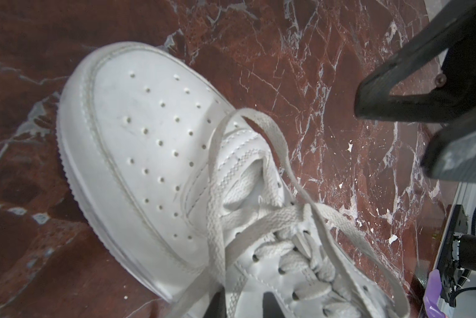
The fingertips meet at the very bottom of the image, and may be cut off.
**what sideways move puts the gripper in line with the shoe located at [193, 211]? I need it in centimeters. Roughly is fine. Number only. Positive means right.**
-2

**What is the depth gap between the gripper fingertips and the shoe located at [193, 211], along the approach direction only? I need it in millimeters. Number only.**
17

